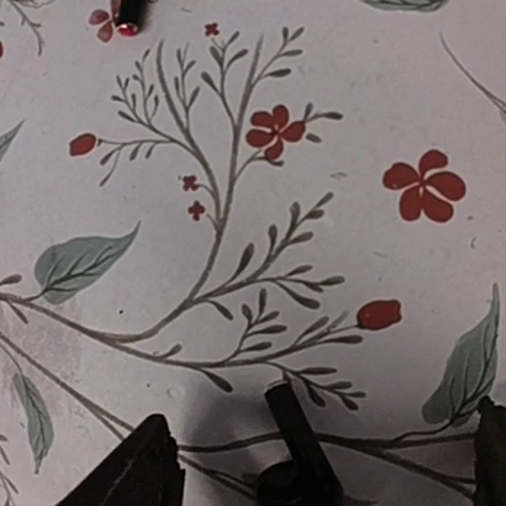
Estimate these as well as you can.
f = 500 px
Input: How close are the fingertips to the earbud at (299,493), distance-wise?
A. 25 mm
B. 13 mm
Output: B
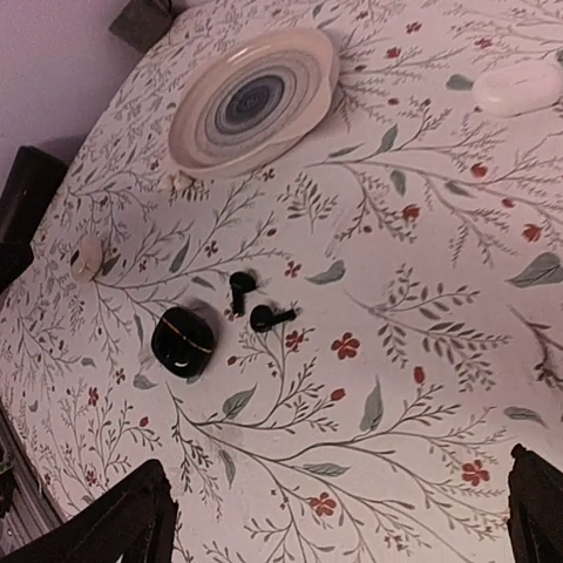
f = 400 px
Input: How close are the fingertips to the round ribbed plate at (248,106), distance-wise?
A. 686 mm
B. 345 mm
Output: B
